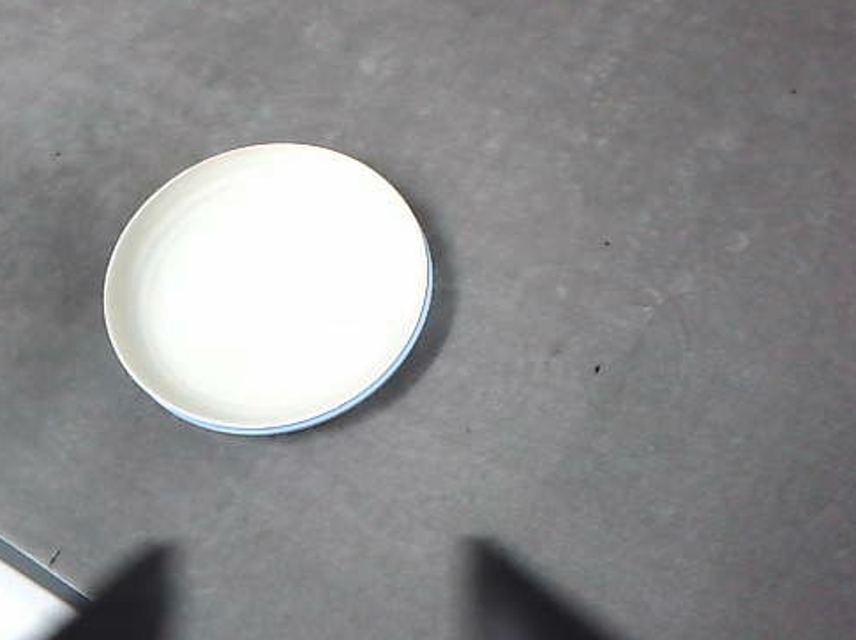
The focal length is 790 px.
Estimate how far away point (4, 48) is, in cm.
69.2
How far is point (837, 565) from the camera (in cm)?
38.0
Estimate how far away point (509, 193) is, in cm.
51.7
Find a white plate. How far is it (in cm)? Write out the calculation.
Position in the image: (269, 279)
Endpoints: (121, 362), (413, 216)
Size in the image = sqrt((413 - 121)^2 + (362 - 216)^2) = 326 px
Real size: about 20.2 cm
Distance = focal length * real size / size in the image = 790 * 20.2 / 326 = 49.0 cm
